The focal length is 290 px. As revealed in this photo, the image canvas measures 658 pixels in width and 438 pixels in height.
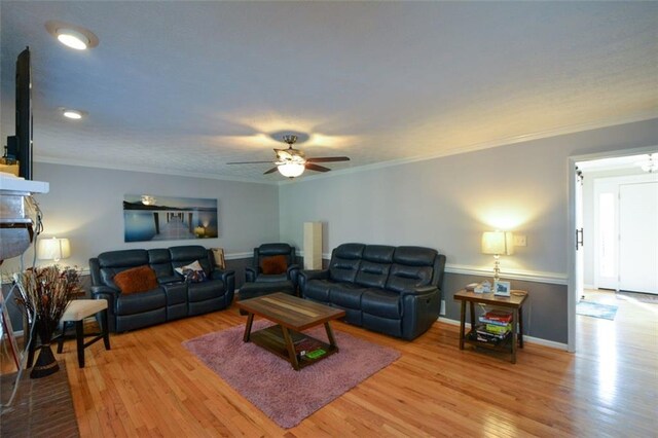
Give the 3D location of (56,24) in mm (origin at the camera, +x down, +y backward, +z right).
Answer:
(-922, -1365, -1292)

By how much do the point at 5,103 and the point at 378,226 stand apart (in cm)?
427

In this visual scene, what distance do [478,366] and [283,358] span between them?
75.8 inches

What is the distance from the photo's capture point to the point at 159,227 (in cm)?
482

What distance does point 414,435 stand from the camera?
1.92m

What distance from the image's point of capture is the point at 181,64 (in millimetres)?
1737

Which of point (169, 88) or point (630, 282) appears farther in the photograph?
point (630, 282)

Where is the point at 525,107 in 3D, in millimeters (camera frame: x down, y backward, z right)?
(-957, -2475, 1689)

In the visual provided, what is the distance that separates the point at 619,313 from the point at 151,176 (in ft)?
24.6

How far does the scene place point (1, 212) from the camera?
1011 millimetres

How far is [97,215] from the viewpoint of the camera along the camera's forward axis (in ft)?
14.0

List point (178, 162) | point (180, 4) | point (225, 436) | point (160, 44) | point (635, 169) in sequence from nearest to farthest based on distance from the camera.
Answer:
point (180, 4)
point (160, 44)
point (225, 436)
point (178, 162)
point (635, 169)

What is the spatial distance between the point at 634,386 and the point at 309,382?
2.74 meters

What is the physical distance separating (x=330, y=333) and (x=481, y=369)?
1494 millimetres

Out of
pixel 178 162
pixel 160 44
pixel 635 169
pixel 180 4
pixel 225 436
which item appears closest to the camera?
pixel 180 4

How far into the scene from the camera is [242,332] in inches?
144

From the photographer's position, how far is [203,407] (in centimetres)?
222

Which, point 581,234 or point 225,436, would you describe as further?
point 581,234

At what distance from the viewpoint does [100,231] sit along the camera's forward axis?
4.28 metres

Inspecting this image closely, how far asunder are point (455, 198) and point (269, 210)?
153 inches

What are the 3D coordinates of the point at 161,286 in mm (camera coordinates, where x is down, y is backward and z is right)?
(958, -4102, -2376)

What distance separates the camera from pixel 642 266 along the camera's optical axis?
5.14m

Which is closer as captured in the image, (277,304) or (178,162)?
(277,304)
